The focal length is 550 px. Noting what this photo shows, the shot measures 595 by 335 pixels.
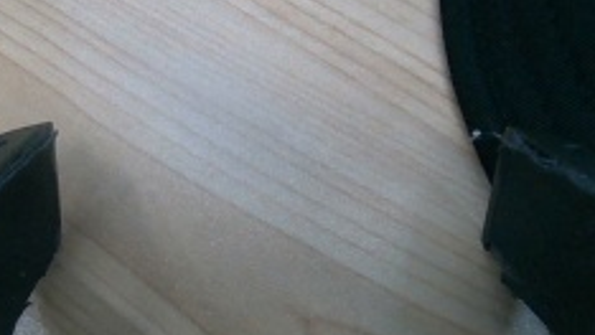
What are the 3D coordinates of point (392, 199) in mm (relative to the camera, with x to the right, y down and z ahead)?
(18, 6, 115)

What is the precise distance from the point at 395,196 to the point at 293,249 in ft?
0.077

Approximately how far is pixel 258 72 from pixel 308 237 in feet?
0.127

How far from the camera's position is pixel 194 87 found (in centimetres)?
12.0

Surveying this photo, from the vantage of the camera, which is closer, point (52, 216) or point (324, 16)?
point (52, 216)

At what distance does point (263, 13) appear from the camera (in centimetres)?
13.0

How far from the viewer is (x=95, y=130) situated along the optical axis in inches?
4.44

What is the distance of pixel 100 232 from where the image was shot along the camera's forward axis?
10.5 cm

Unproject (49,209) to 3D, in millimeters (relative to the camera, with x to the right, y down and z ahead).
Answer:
(-40, 7, 84)

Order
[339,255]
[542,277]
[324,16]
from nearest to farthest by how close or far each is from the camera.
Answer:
1. [542,277]
2. [339,255]
3. [324,16]

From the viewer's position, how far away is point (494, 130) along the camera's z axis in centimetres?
11.6

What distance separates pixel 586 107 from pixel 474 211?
0.029 m

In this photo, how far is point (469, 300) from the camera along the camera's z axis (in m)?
0.109

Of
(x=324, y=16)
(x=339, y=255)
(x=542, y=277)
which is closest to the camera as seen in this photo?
(x=542, y=277)

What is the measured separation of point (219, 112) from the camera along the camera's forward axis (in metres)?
0.118

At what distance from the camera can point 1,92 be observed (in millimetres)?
114

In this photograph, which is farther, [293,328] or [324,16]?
[324,16]

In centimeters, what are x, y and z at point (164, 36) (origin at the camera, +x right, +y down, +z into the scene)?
(-3.1, -3.0, 12.4)

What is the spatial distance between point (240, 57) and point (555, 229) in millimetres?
73

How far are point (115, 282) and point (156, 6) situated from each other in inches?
2.59

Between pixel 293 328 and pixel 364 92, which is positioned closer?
pixel 293 328

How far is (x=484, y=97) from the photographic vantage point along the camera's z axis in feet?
0.390

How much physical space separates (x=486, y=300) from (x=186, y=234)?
5.7cm
